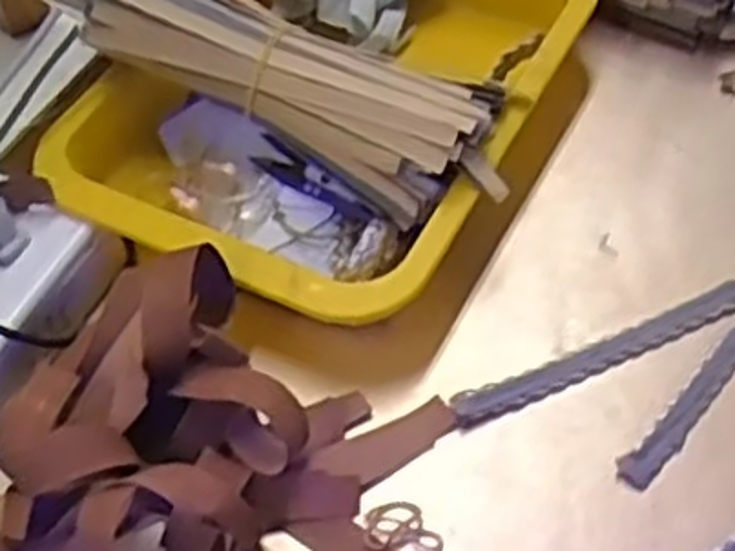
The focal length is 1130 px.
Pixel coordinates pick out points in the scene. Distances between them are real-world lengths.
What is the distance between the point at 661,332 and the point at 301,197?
17.4cm

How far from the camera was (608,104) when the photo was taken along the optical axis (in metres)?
0.569

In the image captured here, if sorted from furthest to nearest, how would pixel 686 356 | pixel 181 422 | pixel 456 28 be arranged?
pixel 456 28
pixel 686 356
pixel 181 422

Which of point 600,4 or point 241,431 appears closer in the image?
point 241,431

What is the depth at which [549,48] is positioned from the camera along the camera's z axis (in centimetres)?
53.8

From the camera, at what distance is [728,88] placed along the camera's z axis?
570 millimetres

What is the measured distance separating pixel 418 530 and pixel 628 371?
11.2 cm

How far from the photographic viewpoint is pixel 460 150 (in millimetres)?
475

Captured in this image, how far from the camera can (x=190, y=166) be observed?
532 millimetres

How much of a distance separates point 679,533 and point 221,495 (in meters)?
0.172

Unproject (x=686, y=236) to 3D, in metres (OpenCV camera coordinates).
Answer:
(0.144, -0.018, 0.517)

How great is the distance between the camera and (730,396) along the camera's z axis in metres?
0.464

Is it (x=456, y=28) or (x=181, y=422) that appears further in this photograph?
(x=456, y=28)

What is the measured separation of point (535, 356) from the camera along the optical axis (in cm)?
48.0

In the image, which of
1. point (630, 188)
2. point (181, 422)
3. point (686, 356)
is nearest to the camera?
point (181, 422)

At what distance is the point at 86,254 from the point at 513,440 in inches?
7.99

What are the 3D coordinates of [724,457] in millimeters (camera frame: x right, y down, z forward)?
(140, 71, 449)

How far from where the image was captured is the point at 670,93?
22.48 inches

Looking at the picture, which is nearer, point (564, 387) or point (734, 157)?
point (564, 387)

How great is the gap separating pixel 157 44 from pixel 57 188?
0.081 meters

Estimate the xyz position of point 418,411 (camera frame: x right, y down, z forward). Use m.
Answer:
(0.021, 0.056, 0.469)

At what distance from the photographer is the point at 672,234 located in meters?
0.517

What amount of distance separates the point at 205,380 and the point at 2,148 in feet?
0.638
